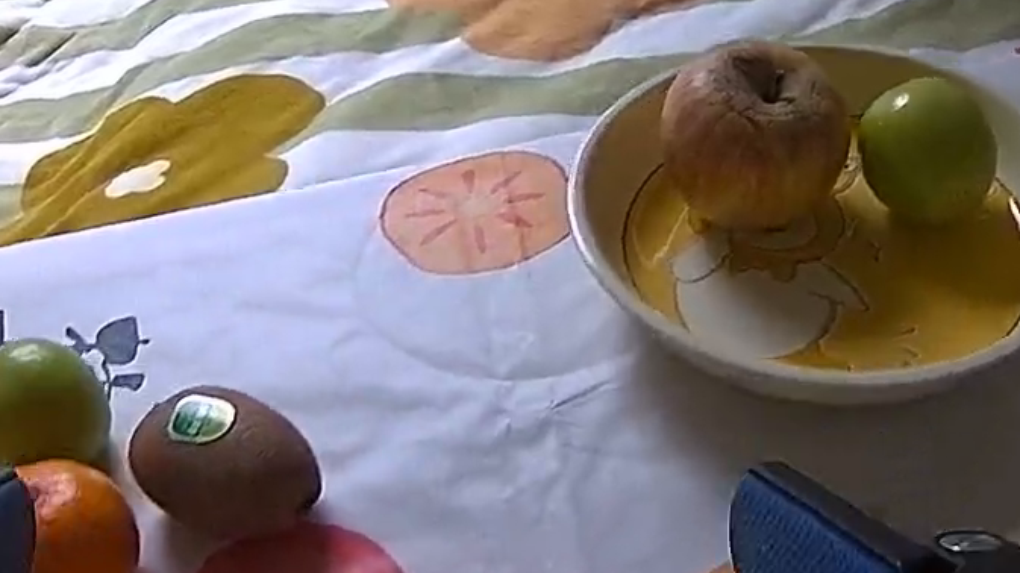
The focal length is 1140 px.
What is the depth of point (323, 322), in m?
0.434
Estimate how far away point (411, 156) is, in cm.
80.0
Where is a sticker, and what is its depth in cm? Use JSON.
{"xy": [202, 420], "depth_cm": 35.2}
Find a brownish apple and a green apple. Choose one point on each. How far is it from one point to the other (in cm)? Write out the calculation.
Brownish apple: at (754, 135), depth: about 37.9 cm
Green apple: at (34, 400), depth: about 37.2 cm
Offset across the image: about 26.4 cm
Depth offset = 37.9 - 37.2 = 0.7 cm
Distance = sqrt(offset across the image^2 + depth offset^2) = sqrt(26.4^2 + 0.7^2) = 26.4 cm
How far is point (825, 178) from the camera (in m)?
0.388
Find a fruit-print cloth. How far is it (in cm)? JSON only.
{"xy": [523, 385], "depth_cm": 38.9}
